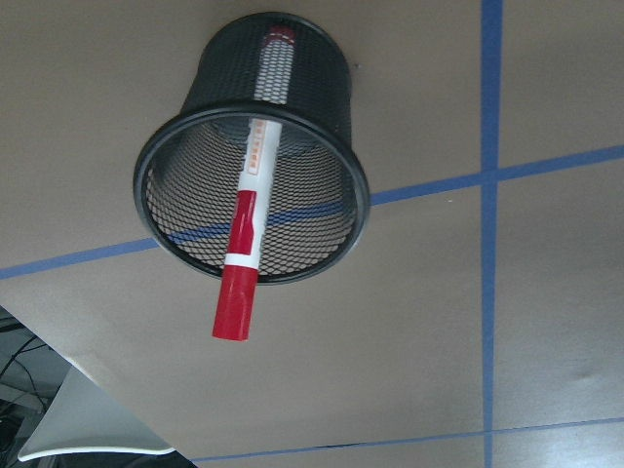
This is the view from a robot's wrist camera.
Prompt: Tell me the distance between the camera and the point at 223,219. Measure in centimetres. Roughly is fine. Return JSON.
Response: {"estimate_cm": 24}

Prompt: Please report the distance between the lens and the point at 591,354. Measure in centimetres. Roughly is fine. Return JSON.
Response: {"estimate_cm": 43}

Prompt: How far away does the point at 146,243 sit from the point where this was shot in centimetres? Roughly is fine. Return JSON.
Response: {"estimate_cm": 34}

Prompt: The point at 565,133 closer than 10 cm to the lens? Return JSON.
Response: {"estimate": false}

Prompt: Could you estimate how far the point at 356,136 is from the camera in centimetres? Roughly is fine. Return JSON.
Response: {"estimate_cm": 27}

